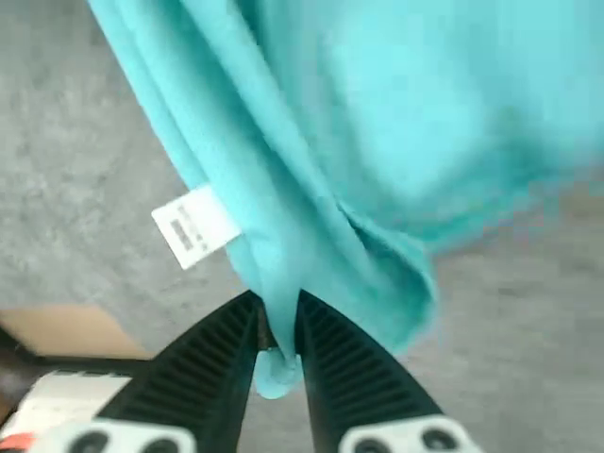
- Work out how far the surface at (236, 397) is from the camera's viewpoint. In cm, please.
- Roughly 9.6 centimetres
- Nearer to camera: the surface at (41, 327), or the surface at (313, 187)?
- The surface at (313, 187)
- How far off is the surface at (246, 330) from whoever took this picture? In cm, please.
- Roughly 11.0 centimetres
- Ranking the surface at (503, 286) and the surface at (542, 408) by distance from the camera, which comes out farther?
- The surface at (542, 408)
